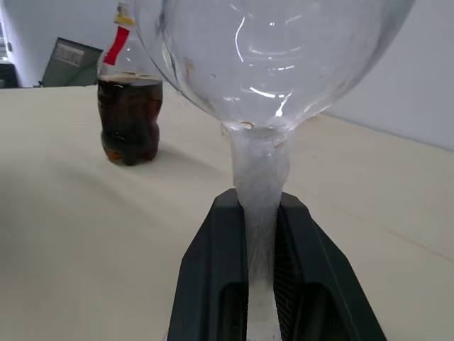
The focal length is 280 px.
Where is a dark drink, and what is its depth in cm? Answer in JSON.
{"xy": [130, 102], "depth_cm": 28.8}
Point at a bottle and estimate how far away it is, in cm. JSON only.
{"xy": [130, 87], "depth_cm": 28.1}
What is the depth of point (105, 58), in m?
0.27
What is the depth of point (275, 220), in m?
0.08
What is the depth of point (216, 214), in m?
0.07
